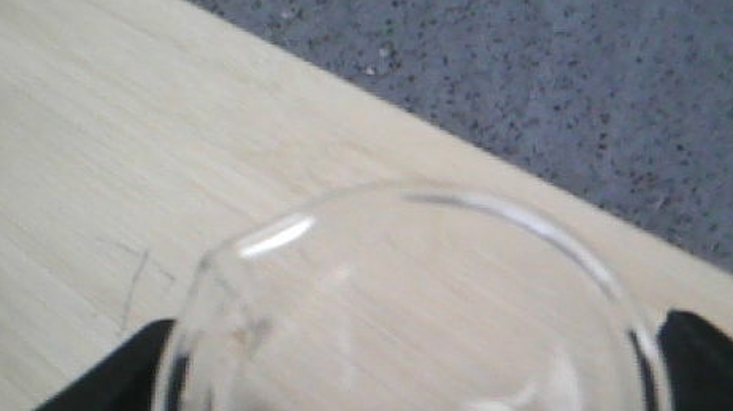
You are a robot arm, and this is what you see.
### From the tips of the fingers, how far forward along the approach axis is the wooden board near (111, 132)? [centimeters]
roughly 7.7 centimeters

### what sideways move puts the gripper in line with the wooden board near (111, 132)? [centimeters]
7.5 centimeters left

